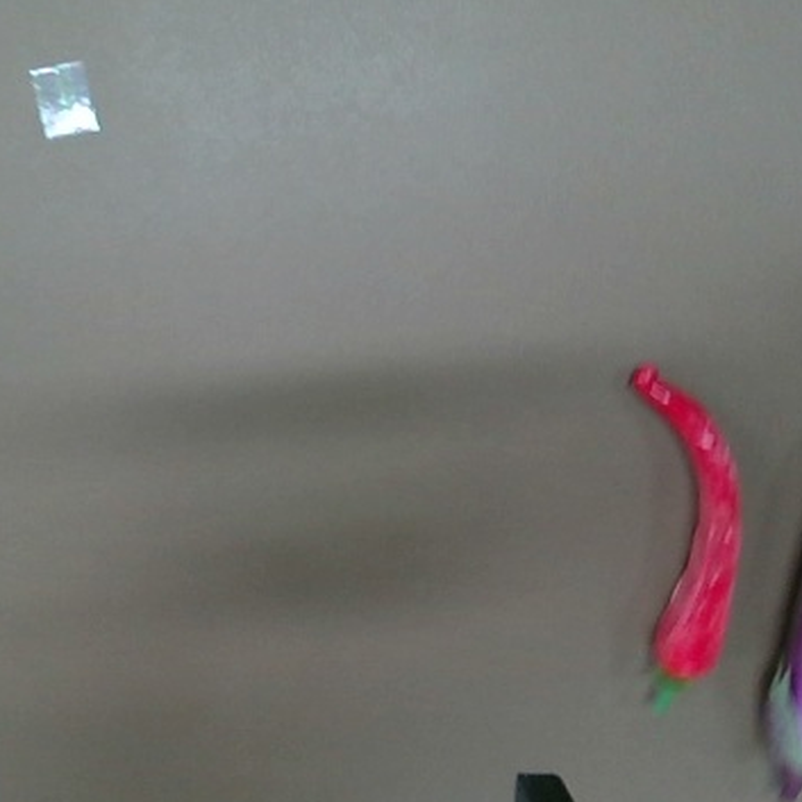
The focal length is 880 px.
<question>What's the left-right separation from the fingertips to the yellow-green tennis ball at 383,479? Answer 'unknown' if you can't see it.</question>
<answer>unknown</answer>
